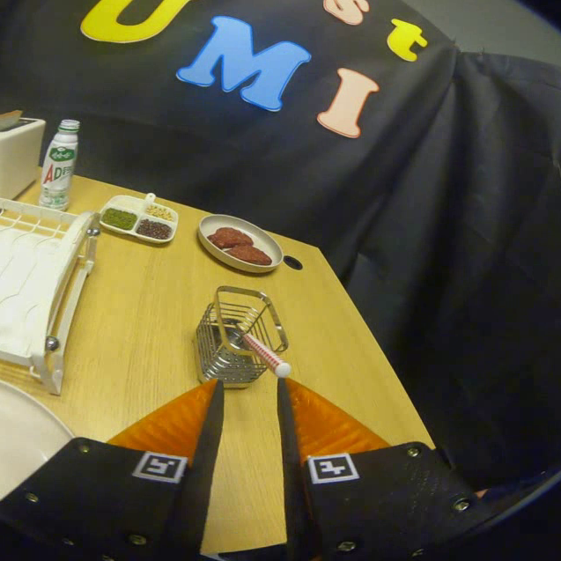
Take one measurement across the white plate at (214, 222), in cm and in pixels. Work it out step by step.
Actual size ≈ 19.5 cm
Opposite edges: (199, 224), (278, 264)
Size in pixels = √((278 − 199)² + (264 − 224)²) = 89 px
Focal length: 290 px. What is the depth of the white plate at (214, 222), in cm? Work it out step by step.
Depth = focal length × actual size ÷ size in pixels = 290 × 19.5 ÷ 89 = 63.5 cm
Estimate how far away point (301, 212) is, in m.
0.949
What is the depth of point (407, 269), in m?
0.913
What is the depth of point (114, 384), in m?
0.237
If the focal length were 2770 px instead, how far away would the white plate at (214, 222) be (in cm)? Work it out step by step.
Depth = focal length × actual size ÷ size in pixels = 2770 × 19.5 ÷ 89 = 606.9 cm
